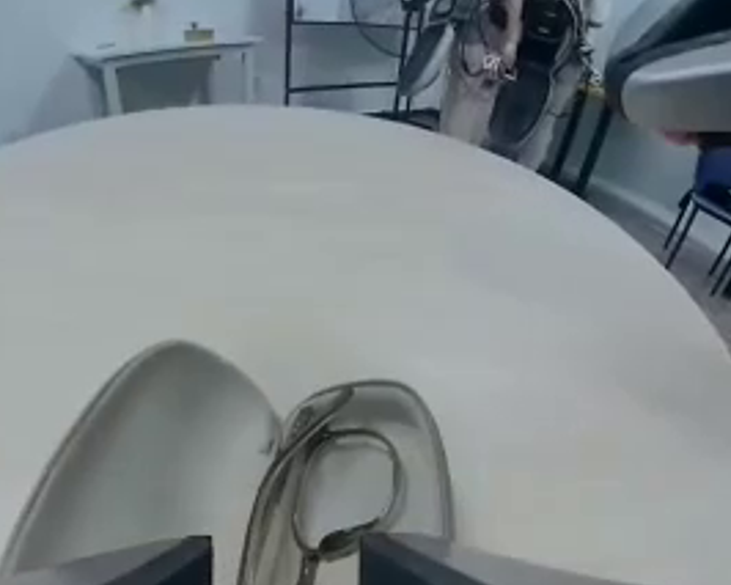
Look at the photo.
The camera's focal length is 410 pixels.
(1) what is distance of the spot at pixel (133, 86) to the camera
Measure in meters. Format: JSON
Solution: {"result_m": 2.072}
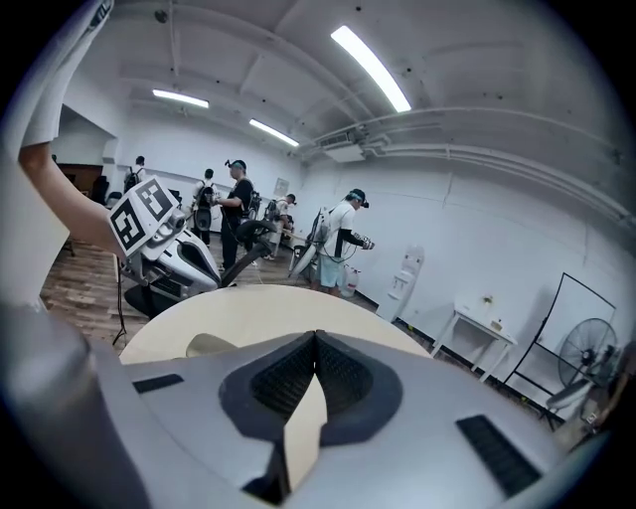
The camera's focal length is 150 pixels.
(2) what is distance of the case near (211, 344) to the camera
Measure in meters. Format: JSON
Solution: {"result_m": 0.260}
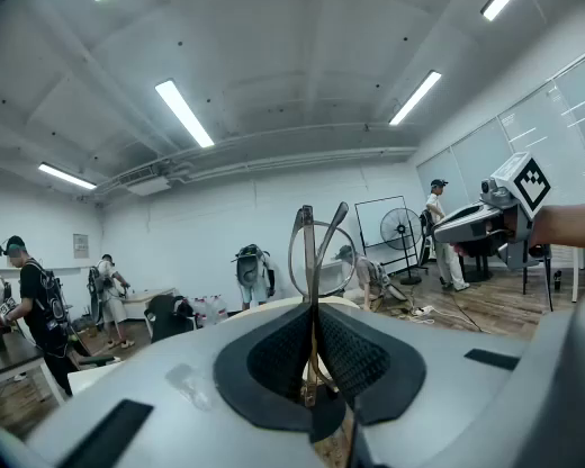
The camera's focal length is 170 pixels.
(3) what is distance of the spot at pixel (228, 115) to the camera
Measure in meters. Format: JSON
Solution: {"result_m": 2.495}
